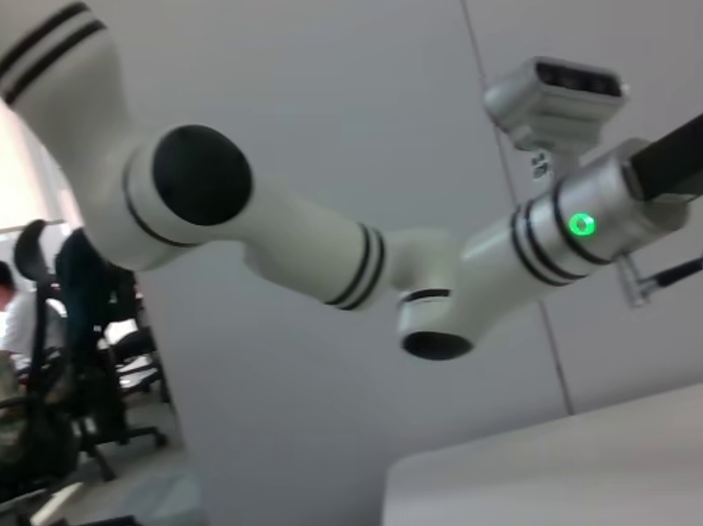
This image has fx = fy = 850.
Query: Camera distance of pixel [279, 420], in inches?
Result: That's 35 in.
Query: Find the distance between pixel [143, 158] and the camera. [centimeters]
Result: Maybe 49 cm.
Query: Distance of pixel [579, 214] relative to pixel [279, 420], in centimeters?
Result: It's about 48 cm.
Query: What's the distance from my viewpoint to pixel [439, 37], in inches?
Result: 32 in, roughly.
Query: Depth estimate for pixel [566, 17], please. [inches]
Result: The camera is 32 in from pixel [566, 17].
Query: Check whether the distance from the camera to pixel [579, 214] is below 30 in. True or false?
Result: true
